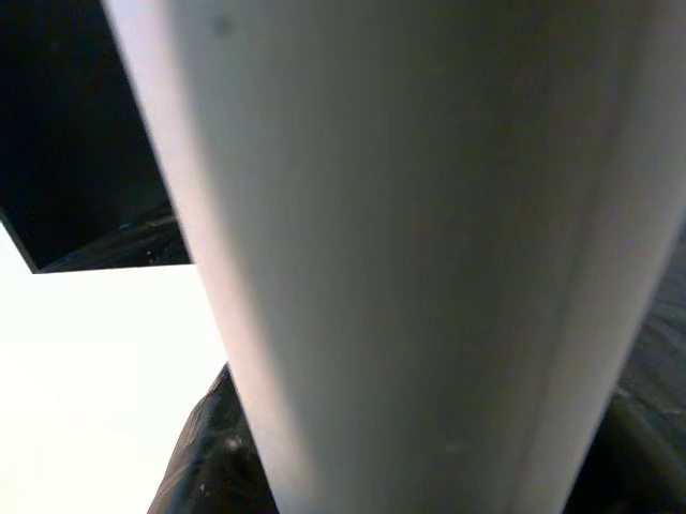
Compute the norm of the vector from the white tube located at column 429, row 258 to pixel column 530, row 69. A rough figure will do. I get 2 cm.
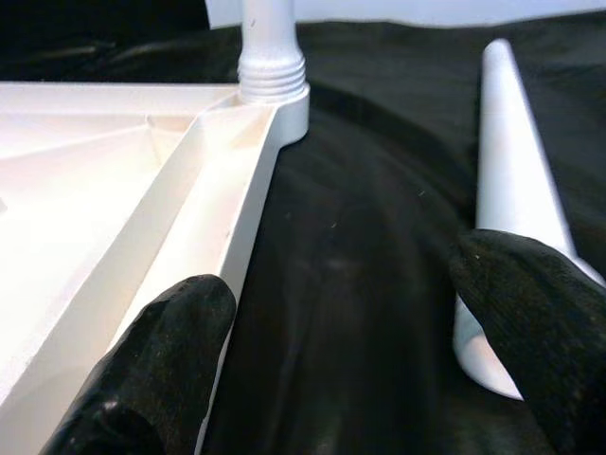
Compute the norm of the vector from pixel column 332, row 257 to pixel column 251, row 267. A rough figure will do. I get 4 cm.
